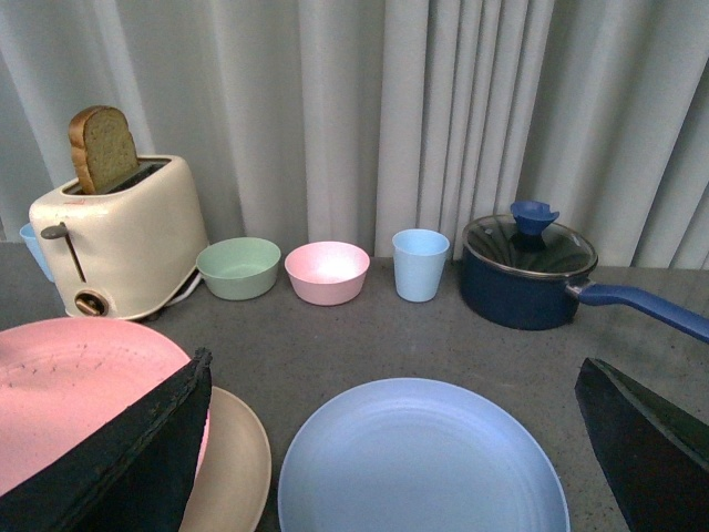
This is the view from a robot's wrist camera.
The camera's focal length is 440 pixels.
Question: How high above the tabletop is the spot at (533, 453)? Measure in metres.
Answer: Its height is 0.023 metres.

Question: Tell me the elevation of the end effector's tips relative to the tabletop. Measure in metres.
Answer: The tips are 0.275 metres up.

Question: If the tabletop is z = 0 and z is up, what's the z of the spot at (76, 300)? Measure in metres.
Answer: Its height is 0.051 metres.

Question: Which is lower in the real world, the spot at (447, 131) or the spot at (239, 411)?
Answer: It's the spot at (239, 411).

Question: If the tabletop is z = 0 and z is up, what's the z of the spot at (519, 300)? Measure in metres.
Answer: Its height is 0.043 metres.

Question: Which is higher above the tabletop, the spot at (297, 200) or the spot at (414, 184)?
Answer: It's the spot at (414, 184).

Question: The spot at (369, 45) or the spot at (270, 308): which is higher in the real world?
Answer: The spot at (369, 45) is higher.

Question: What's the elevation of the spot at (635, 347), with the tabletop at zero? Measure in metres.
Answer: It's 0.000 metres up.

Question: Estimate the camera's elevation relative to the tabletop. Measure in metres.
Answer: The camera is at 0.347 metres.

